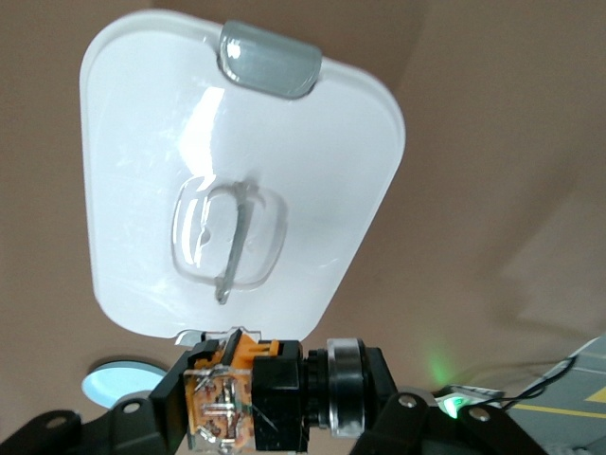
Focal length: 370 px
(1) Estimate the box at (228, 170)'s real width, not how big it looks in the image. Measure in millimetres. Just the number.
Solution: 238
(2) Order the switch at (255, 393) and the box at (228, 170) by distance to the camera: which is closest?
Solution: switch
